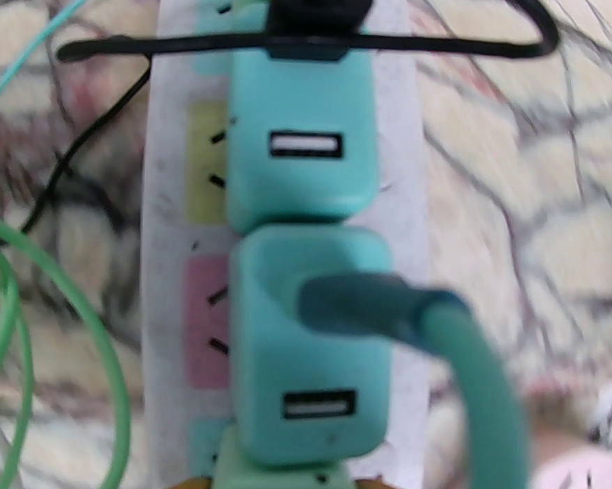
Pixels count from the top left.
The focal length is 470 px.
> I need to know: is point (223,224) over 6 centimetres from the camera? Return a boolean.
true
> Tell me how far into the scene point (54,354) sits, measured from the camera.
I'd estimate 13.4 centimetres.
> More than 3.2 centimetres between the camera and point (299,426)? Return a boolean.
true
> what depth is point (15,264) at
The camera is 13.5 centimetres from point (15,264).
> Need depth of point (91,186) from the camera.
It's about 14.1 centimetres away.
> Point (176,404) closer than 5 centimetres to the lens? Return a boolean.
false
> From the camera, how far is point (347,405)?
Roughly 7.2 centimetres.
